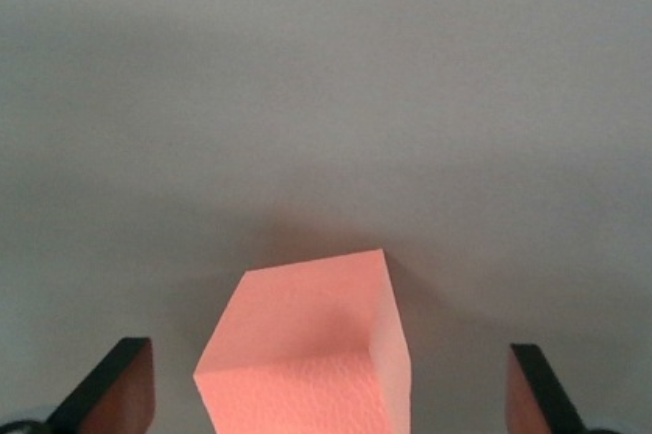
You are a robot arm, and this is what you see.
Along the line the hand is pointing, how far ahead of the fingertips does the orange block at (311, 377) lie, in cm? roughly 0.7 centimeters
